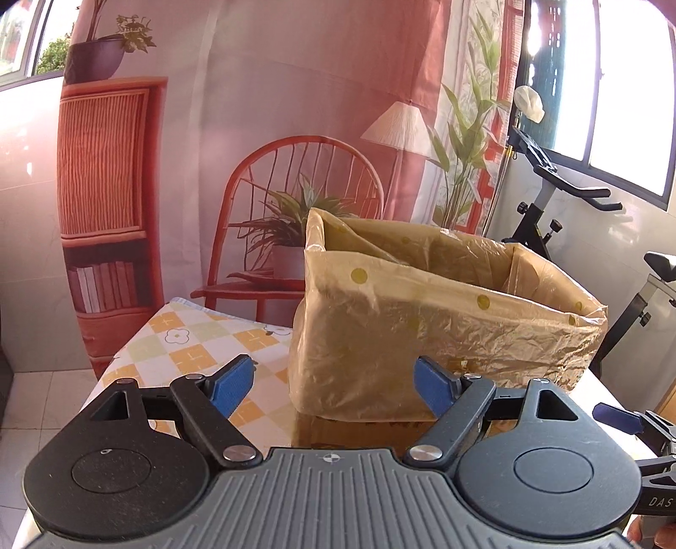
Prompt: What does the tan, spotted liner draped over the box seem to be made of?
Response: Thin plastic

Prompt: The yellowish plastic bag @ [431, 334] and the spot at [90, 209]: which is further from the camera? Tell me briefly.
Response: My answer is the spot at [90, 209].

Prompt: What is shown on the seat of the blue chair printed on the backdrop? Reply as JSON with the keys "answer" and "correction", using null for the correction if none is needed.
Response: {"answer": "a potted plant", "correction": "The chair is red, not blue."}

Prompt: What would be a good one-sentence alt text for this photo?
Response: A dark gripper with blue pads faces a lined box on a checked tablecloth, with a printed backdrop and an exercise bike behind.

